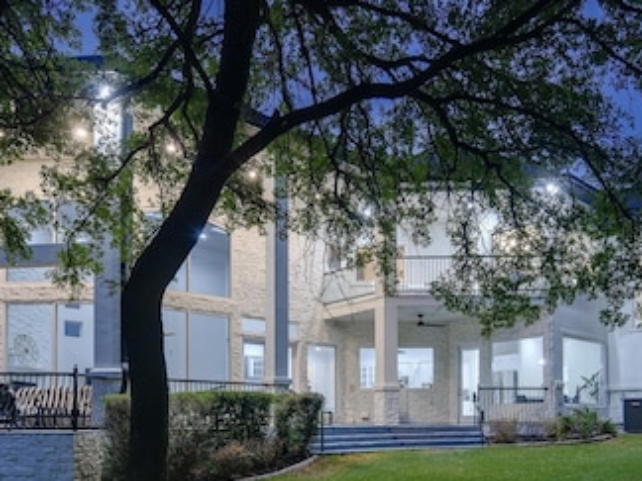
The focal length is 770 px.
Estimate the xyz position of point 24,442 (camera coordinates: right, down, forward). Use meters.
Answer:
(-4.82, 3.33, 12.97)

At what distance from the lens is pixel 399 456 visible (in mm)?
14314

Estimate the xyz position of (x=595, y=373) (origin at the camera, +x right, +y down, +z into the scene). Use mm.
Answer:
(7659, 3705, 20660)

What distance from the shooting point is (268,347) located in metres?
17.1

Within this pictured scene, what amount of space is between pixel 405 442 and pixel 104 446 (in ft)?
21.5

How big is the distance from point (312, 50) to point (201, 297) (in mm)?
10898

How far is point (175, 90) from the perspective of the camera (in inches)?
342

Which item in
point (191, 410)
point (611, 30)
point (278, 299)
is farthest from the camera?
point (278, 299)

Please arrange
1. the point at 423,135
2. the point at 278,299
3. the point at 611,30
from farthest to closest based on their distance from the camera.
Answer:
the point at 278,299
the point at 423,135
the point at 611,30

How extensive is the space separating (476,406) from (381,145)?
1174 cm

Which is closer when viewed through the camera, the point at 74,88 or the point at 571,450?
the point at 74,88

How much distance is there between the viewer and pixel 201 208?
19.3ft

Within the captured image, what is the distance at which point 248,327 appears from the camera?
65.8 feet

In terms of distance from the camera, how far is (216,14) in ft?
28.2

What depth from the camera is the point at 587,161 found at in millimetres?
7102

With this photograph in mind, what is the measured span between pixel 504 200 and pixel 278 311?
9.83 m

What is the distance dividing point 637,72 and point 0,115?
6312mm

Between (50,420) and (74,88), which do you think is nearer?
(74,88)

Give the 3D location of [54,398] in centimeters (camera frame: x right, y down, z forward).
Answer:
(-469, 283, 1403)

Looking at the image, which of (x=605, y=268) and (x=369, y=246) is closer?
(x=605, y=268)

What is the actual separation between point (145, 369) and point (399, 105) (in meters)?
4.44

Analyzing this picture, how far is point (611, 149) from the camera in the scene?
7219mm

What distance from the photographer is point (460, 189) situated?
8.43 metres
